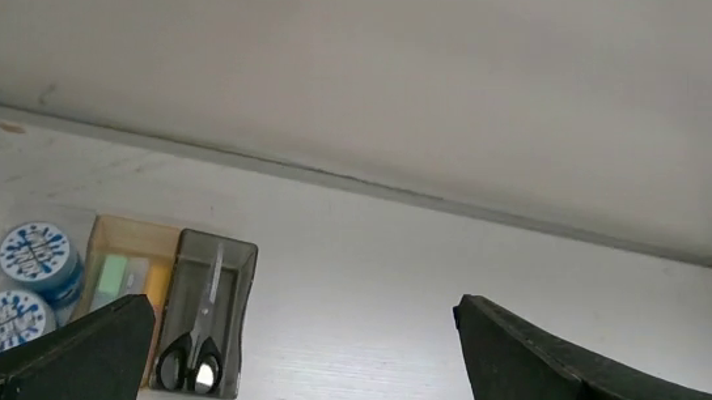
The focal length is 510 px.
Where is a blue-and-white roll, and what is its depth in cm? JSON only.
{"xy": [37, 255], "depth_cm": 45.9}
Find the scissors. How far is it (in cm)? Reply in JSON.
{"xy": [191, 362], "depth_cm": 50.2}
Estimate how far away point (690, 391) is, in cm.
7.9
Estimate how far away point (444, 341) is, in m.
0.630
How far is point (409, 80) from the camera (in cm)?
51.8
